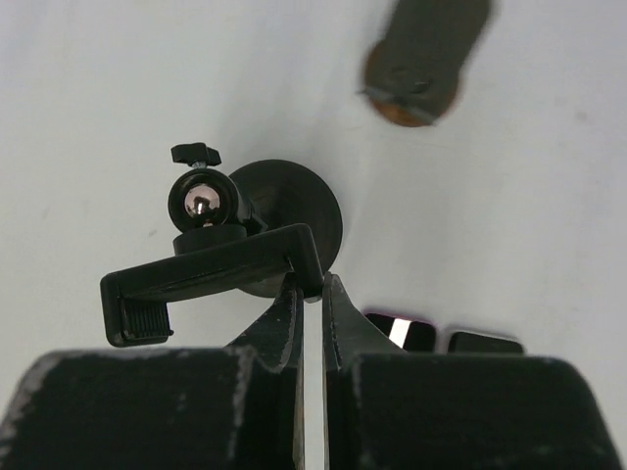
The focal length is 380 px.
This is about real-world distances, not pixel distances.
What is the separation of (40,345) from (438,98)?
415 mm

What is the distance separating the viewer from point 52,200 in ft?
1.184

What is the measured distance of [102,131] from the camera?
0.364 meters

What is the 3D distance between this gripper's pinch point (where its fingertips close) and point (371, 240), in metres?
0.209

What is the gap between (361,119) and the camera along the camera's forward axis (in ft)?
1.180

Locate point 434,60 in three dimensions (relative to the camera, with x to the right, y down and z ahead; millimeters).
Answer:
(87, -133, 285)

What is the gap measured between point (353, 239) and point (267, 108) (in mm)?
148

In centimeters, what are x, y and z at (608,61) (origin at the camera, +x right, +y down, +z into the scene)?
(27.4, -16.7, 35.7)

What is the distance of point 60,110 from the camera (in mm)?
366

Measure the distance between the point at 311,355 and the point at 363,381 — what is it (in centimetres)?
5.2

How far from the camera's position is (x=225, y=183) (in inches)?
5.62

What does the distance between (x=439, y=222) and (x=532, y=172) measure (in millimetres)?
99

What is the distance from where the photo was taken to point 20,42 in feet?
1.216

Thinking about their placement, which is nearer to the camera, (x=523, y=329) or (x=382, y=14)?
(x=523, y=329)

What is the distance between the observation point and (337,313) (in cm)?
10.1

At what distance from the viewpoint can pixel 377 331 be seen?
89mm

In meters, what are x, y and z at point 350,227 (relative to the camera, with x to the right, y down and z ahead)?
(0.030, -0.009, 0.353)

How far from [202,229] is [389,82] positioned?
9.46 inches

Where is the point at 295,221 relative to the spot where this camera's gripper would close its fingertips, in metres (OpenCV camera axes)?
(-0.017, -0.030, 0.165)

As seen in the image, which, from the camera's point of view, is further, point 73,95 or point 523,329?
point 73,95

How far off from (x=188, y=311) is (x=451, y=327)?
23.9 cm

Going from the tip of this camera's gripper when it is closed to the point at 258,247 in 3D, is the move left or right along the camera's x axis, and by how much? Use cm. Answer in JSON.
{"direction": "left", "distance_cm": 1.9}

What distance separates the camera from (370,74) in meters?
0.317

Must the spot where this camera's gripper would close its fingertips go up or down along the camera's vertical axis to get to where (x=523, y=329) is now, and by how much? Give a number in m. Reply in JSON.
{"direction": "down", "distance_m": 0.065}
